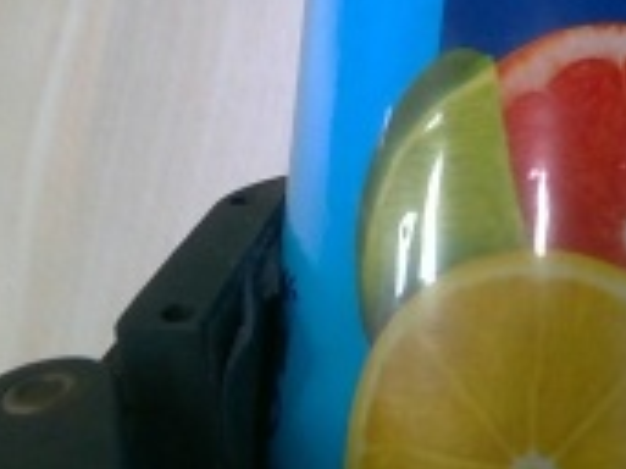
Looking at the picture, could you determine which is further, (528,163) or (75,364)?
(75,364)

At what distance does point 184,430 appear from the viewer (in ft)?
0.245

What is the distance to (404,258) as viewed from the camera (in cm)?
6.0

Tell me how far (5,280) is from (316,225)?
16.9cm

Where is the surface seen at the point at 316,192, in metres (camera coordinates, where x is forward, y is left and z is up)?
(0.069, -0.001, 0.004)

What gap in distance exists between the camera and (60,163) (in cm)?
21.6

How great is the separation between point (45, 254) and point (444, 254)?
0.579 ft

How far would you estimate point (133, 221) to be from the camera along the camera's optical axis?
0.701 ft

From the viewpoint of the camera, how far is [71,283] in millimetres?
216

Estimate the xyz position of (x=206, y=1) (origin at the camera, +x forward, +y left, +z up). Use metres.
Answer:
(0.210, 0.026, 0.060)

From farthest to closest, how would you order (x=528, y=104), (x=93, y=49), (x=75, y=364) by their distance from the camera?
(x=93, y=49) → (x=75, y=364) → (x=528, y=104)

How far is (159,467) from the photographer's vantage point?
77 millimetres

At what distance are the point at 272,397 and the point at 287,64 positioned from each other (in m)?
0.139

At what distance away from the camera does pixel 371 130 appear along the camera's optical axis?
0.061m

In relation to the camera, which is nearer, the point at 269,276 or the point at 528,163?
the point at 528,163

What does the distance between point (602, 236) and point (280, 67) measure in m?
0.162

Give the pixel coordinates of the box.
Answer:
[569, 192]

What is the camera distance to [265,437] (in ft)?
0.270
